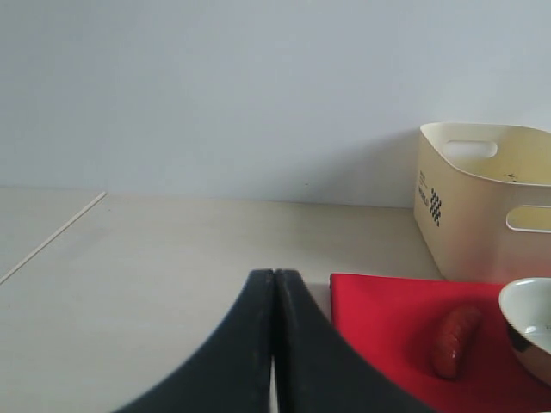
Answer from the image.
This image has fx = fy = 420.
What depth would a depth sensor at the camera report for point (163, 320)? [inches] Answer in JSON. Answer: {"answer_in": 16.8}
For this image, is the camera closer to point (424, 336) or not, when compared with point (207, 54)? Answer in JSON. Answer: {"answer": true}
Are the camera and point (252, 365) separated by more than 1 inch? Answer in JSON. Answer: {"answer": true}
